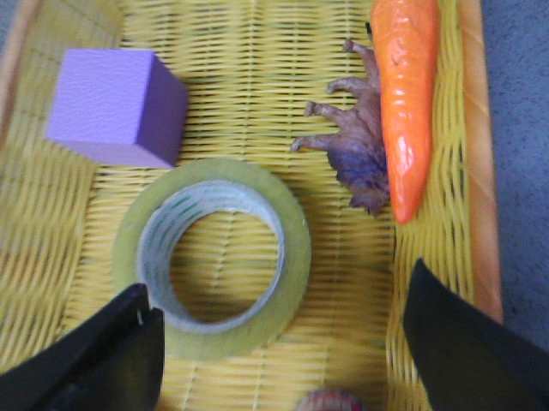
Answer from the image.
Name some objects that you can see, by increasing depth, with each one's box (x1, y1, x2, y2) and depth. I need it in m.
- clear tape roll: [112, 159, 311, 360]; 0.244 m
- orange plastic carrot: [371, 0, 439, 224]; 0.248 m
- purple cube: [45, 49, 188, 167]; 0.256 m
- brown toy animal: [292, 39, 389, 216]; 0.261 m
- yellow wicker basket: [0, 0, 502, 411]; 0.321 m

